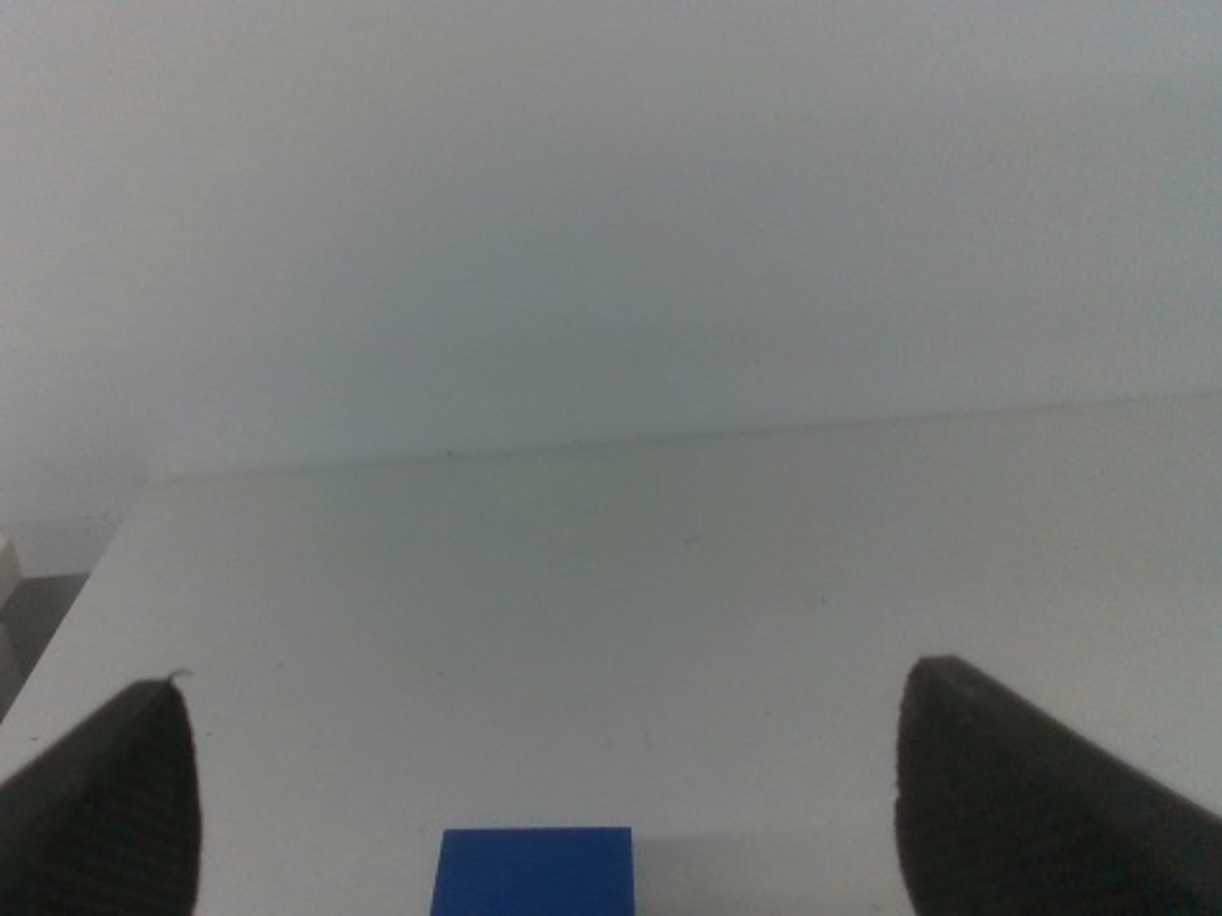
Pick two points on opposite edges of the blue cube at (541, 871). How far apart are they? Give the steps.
Physical span: about 4.9 cm
Endpoints: (439, 871), (632, 871)
Span in pixels = 632 - 439 = 193 px
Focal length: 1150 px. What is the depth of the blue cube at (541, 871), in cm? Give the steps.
Distance from the camera = focal length * physical span / span in pixels = 1150 * 4.9 / 193 = 29.2 cm
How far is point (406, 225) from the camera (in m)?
0.589
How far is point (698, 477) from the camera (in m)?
0.602
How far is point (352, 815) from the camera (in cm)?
39.8
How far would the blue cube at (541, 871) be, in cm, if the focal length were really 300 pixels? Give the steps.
Distance from the camera = focal length * physical span / span in pixels = 300 * 4.9 / 193 = 7.6 cm
